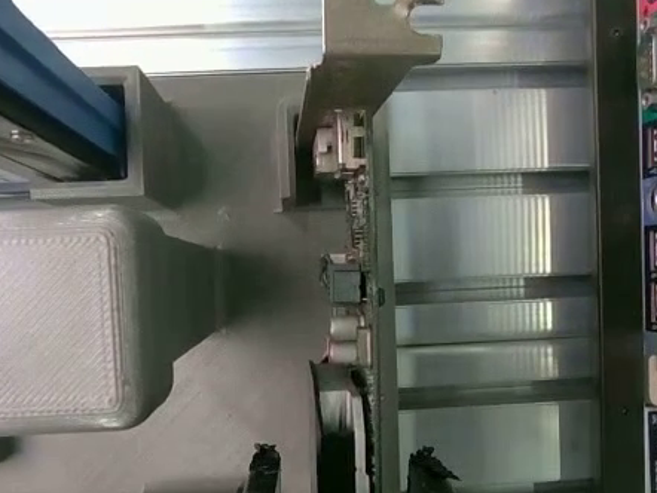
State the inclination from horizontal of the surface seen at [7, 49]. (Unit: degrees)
~89 degrees
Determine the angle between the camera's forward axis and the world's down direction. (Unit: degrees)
~6 degrees
